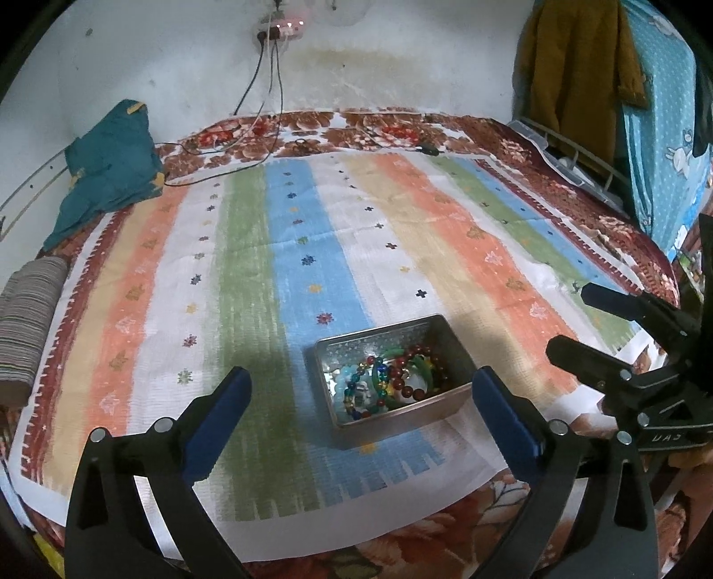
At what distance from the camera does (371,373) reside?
0.29 m

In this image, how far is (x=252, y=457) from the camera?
21.8cm

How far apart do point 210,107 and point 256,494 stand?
115.2cm

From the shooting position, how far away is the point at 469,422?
0.819 ft

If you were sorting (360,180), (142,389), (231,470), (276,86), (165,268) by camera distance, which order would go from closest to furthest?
(231,470) < (142,389) < (165,268) < (360,180) < (276,86)

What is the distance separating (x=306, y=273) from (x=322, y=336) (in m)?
0.12

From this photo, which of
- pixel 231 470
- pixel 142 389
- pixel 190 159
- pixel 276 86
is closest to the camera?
pixel 231 470

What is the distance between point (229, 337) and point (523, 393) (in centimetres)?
37.5

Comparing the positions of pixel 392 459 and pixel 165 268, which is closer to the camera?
pixel 392 459

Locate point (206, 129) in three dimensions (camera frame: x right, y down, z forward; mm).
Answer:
(-588, -626, 783)

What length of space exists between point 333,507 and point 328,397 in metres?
0.10

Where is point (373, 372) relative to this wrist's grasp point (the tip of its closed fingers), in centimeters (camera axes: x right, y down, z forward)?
(1.4, 4.9, 15.4)

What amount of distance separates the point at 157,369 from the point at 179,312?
9.6cm

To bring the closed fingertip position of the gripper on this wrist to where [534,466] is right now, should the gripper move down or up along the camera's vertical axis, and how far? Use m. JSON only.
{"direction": "down", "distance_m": 0.017}

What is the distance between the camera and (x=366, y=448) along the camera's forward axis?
0.24m

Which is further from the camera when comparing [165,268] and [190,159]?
[190,159]

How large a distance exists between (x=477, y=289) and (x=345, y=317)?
0.21 meters

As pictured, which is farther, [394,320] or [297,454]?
[394,320]

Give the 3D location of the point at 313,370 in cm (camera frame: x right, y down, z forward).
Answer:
(-5.5, 8.7, 29.9)

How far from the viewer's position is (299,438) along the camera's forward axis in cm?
24.0

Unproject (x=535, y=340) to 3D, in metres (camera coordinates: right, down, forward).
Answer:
(0.257, 0.069, 0.342)

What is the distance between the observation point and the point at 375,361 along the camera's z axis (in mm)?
290

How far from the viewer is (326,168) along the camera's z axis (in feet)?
2.23

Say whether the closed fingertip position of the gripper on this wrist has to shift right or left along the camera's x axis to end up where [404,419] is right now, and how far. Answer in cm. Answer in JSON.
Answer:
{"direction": "right", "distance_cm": 3.9}

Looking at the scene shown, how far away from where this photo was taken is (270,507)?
7.22 inches

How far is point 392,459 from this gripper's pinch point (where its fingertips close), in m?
0.16

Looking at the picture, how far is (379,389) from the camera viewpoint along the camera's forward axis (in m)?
0.28
